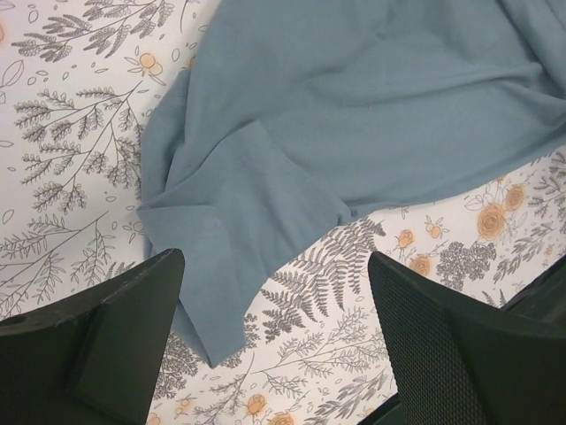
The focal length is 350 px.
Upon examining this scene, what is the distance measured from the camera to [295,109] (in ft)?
0.975

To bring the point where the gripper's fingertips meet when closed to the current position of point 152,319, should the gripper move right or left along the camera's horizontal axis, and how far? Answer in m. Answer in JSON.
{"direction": "left", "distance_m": 0.040}

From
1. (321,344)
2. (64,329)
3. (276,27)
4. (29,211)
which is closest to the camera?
(64,329)

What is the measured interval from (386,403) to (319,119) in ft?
1.033

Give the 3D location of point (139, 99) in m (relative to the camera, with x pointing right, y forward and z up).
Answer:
(-0.103, 0.259, 0.087)

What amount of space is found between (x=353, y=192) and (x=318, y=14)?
15.6 centimetres

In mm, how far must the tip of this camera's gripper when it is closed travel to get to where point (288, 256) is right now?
164

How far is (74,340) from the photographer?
7.2 cm

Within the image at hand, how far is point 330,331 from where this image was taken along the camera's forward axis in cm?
34.3

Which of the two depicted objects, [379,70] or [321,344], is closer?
[379,70]

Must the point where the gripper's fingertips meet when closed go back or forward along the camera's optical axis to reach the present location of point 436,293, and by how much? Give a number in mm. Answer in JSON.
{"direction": "back", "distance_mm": 54}

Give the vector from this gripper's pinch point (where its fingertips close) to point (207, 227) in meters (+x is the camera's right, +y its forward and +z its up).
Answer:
(-0.049, 0.108, 0.009)

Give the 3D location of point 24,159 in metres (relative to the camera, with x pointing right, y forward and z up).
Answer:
(-0.178, 0.242, 0.039)

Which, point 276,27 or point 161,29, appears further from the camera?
point 276,27

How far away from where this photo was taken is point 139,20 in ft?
0.821

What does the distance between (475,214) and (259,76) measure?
27.7cm

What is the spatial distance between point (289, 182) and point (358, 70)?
0.392 feet

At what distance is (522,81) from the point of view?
371 mm

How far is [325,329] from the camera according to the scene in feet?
1.121

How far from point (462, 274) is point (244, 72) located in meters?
0.316

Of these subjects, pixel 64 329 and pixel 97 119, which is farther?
pixel 97 119

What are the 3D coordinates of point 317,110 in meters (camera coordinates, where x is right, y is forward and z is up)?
(0.036, 0.303, 0.092)

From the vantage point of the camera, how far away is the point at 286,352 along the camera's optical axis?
332 millimetres

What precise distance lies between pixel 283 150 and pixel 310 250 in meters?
0.095

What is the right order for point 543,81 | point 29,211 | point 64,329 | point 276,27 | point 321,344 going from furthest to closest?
point 543,81 → point 321,344 → point 276,27 → point 29,211 → point 64,329

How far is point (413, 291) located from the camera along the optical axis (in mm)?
99

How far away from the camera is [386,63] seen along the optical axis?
0.317m
